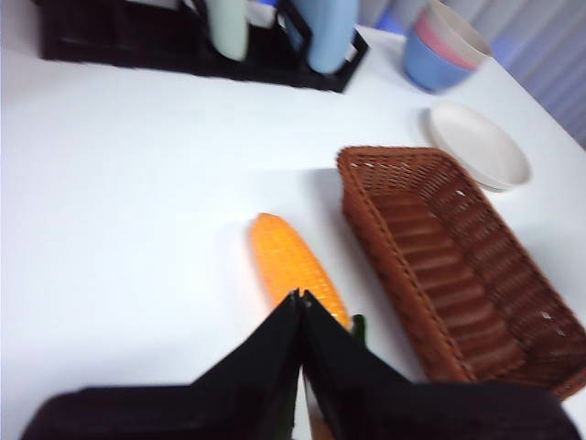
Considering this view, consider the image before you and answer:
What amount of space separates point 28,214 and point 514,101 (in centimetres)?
99.3

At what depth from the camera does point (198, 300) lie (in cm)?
33.9

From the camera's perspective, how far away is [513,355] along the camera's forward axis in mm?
418

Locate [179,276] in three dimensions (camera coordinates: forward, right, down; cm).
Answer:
(34.4, -9.9, 4.6)

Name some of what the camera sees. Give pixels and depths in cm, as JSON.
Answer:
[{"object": "corn", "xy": [295, 268], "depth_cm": 33.4}]

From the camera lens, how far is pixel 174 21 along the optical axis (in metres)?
0.536

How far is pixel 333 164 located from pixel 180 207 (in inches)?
8.37

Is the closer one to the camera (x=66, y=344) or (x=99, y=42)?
(x=66, y=344)

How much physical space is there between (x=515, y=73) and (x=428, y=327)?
1036 millimetres

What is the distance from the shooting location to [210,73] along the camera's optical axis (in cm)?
52.5

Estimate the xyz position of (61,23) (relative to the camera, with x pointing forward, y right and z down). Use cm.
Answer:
(42.7, -24.4, -20.2)

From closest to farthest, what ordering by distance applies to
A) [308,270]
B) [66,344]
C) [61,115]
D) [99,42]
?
1. [66,344]
2. [308,270]
3. [61,115]
4. [99,42]

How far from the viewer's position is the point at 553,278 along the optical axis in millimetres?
572

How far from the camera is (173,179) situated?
40.4 cm

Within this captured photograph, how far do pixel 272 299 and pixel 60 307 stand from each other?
5.98 inches

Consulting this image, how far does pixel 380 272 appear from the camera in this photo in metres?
0.406

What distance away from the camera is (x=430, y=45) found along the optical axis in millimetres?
705

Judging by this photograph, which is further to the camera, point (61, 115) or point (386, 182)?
point (386, 182)
